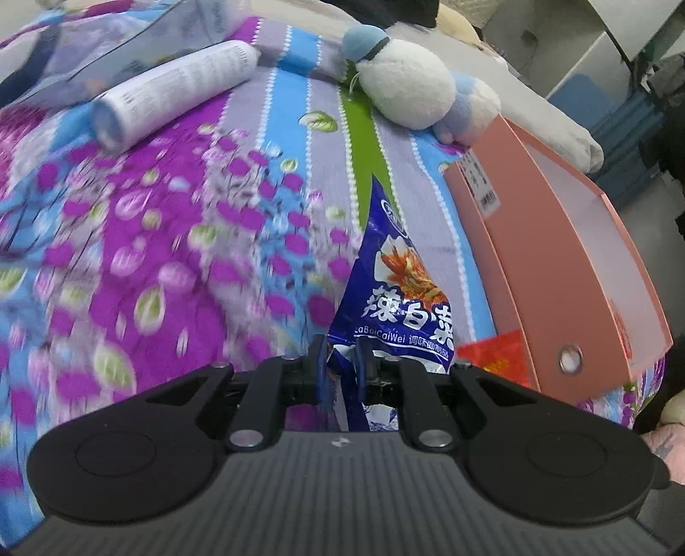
Q1. Which is more close to camera, the blue foil snack bag at (398,291) or point (499,278)?
(A) the blue foil snack bag at (398,291)
(B) point (499,278)
A1. (A)

Q2. How far does the camera sit from the white plush toy at (407,94)?
(A) 18 centimetres
(B) 36 centimetres
A2. (B)

Q3. What distance is there between the white plush toy at (407,94) and the blue foil snack bag at (398,291)?
(A) 59 centimetres
(B) 32 centimetres
(C) 9 centimetres
(D) 17 centimetres
A3. (B)

Q4. Say which is more distant from the camera: point (513,411) or point (584,196).
(A) point (513,411)
(B) point (584,196)
A4. (B)

